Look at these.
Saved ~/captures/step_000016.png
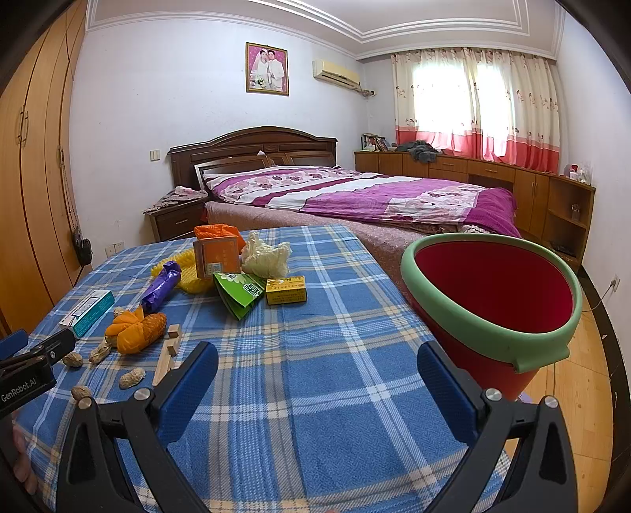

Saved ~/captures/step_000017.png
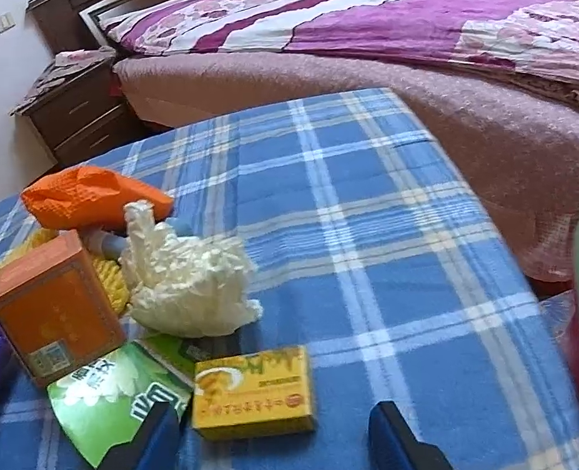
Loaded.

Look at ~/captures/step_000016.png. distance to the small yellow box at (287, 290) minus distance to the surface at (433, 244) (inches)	-3.1
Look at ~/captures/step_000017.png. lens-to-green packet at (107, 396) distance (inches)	4.6
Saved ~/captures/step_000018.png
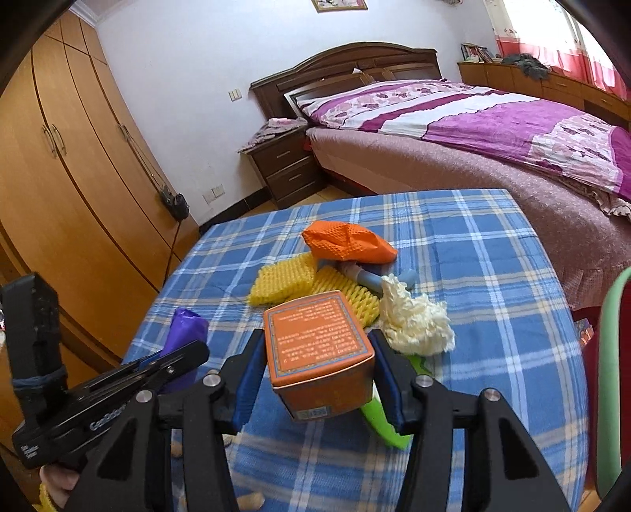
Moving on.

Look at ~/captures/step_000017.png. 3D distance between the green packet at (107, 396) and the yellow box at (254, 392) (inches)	2.1
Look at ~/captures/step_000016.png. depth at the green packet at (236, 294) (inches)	8.7
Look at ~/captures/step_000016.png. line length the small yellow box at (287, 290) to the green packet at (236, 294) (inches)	2.0
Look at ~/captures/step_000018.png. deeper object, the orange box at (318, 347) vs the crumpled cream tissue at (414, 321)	crumpled cream tissue
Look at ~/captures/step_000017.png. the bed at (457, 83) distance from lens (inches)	22.2
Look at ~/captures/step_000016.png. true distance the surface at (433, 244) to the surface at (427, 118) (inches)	134.6
